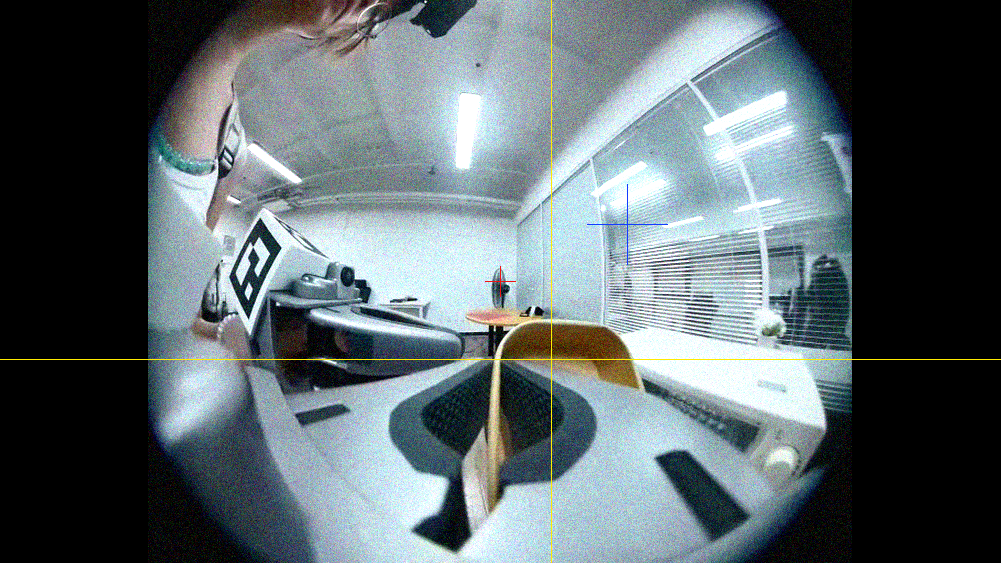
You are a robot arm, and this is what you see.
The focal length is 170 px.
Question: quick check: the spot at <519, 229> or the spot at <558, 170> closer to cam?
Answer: spot at <558, 170>

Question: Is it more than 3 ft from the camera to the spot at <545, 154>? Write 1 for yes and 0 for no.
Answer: 1

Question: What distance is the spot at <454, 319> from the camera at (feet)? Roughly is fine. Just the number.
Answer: 10

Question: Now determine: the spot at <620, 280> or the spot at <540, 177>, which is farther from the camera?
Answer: spot at <540, 177>

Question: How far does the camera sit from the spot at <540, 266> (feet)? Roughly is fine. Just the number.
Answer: 8

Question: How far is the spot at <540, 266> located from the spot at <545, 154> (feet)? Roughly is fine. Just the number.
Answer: 6

